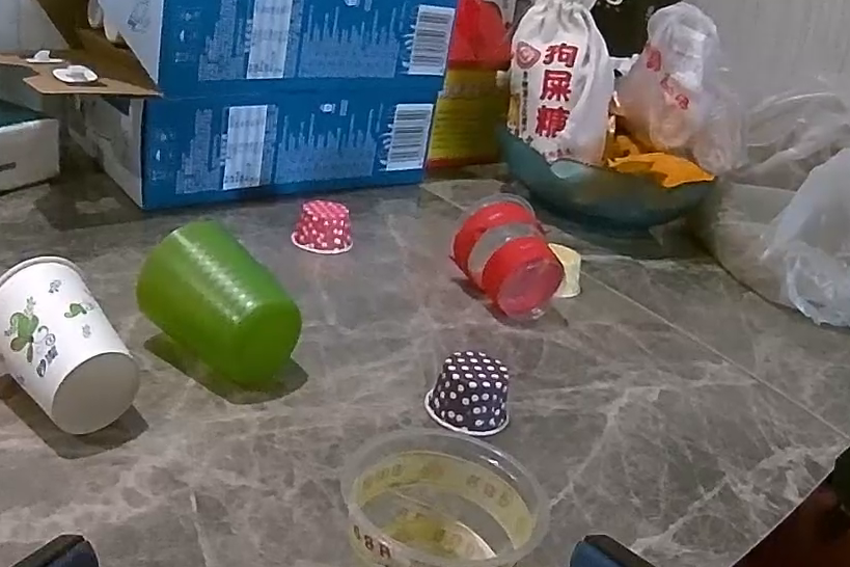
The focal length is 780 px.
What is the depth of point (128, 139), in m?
0.64
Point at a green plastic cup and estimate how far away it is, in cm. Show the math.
Position in the image: (202, 289)
Opposite edges: (157, 245), (283, 367)
Size in pixels = sqrt((283 - 157)^2 + (367 - 245)^2) = 175 px
Physical size: about 10.2 cm
Distance from the camera = focal length * physical size / size in pixels = 780 * 10.2 / 175 = 45.5 cm
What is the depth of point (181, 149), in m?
0.63
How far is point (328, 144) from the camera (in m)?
0.71
